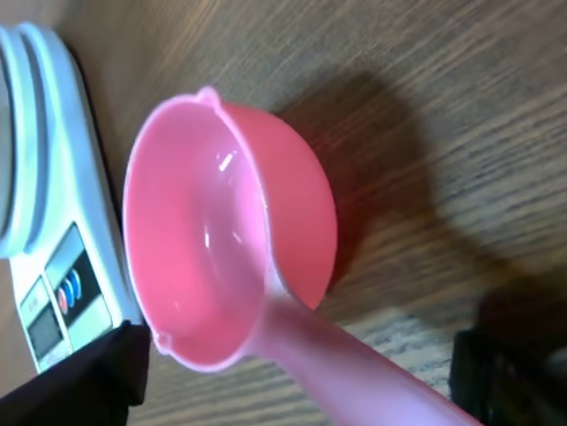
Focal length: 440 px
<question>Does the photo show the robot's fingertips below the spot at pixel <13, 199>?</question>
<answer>Yes.</answer>
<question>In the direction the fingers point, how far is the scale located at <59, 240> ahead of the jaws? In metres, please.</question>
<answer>0.124 m.</answer>
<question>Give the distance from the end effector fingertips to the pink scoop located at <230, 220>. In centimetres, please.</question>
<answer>5.7 cm.</answer>
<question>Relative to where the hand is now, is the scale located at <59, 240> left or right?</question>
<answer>Left.</answer>
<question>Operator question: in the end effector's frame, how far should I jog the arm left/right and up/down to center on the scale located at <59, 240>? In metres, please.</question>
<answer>Left by 0.128 m; down by 0.047 m.</answer>
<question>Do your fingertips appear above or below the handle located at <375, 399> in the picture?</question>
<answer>Above.</answer>
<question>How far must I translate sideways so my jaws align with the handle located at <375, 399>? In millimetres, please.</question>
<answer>Right by 14 mm.</answer>
